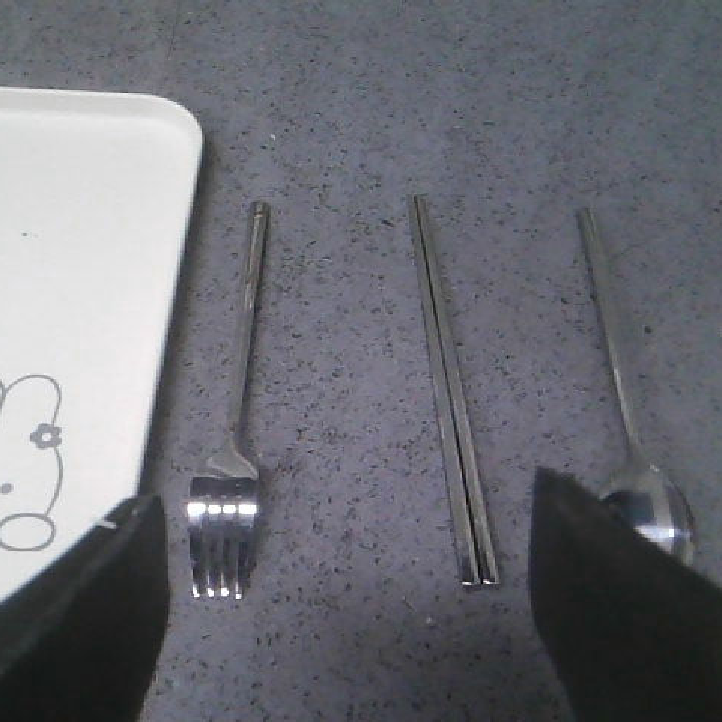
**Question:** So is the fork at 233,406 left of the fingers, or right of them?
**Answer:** Pretty sure it's left.

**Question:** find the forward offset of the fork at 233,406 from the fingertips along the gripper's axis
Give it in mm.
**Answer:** The fork at 233,406: 171 mm.

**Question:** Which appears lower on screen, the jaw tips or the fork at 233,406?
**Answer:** The jaw tips are lower in the frame.

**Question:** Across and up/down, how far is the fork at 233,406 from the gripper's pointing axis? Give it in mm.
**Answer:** Move 47 mm to the left and 57 mm down.

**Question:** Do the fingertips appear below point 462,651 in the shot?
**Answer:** No.

